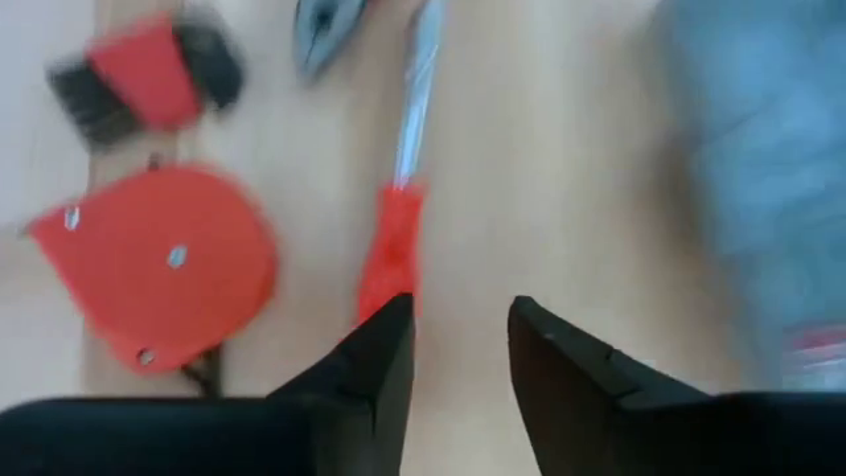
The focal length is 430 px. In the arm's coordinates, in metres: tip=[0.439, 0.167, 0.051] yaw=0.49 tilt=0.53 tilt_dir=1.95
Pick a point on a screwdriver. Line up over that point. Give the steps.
Screwdriver: pixel (394, 251)
Where the gripper would land: (445, 316)
Gap right in the image ≈ -0.020 m
Gap up in the image ≈ 0.023 m
Image right, in the arm's axes = (cos(yaw), sin(yaw)) = (cos(0.49), sin(0.49)) = (0.882, 0.471)
Image up, in the arm's axes = (-sin(yaw), cos(yaw)) = (-0.471, 0.882)
Move = gap right * image right + gap up * image up = -0.020 * (0.882, 0.471) + 0.023 * (-0.471, 0.882) = (-0.028, 0.011) m
Target = tip + move = (0.439, 0.167) + (-0.028, 0.011) = (0.411, 0.178) m
Distance to move = sqrt((-0.028)^2 + 0.011^2) = 0.030 m
Lined up to begin with (within 0.02 m)? 0.030 >= 0.02, so no
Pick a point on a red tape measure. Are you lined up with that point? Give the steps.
Red tape measure: pixel (160, 279)
Where the gripper would land: (445, 316)
Gap right in the image ≈ -0.089 m
Gap up in the image ≈ 0.010 m
Image right, in the arm's axes = (cos(yaw), sin(yaw)) = (cos(0.49), sin(0.49)) = (0.882, 0.471)
Image up, in the arm's axes = (-sin(yaw), cos(yaw)) = (-0.471, 0.882)
Move = gap right * image right + gap up * image up = -0.089 * (0.882, 0.471) + 0.010 * (-0.471, 0.882) = (-0.083, -0.033) m
Target = tip + move = (0.439, 0.167) + (-0.083, -0.033) = (0.356, 0.134) m
Distance to move = sqrt((-0.083)^2 + (-0.033)^2) = 0.089 m
Lined up (within 0.02 m)? 0.089 >= 0.02, so no
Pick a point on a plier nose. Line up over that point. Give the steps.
Plier nose: pixel (324, 33)
Where the gripper would land: (445, 316)
Gap right in the image ≈ -0.045 m
Gap up in the image ≈ 0.098 m
Image right, in the arm's axes = (cos(yaw), sin(yaw)) = (cos(0.49), sin(0.49)) = (0.882, 0.471)
Image up, in the arm's axes = (-sin(yaw), cos(yaw)) = (-0.471, 0.882)
Move = gap right * image right + gap up * image up = -0.045 * (0.882, 0.471) + 0.098 * (-0.471, 0.882) = (-0.086, 0.065) m
Target = tip + move = (0.439, 0.167) + (-0.086, 0.065) = (0.353, 0.232) m
Distance to move = sqrt((-0.086)^2 + 0.065^2) = 0.108 m
Lined up to begin with (within 0.02 m)? 0.108 >= 0.02, so no
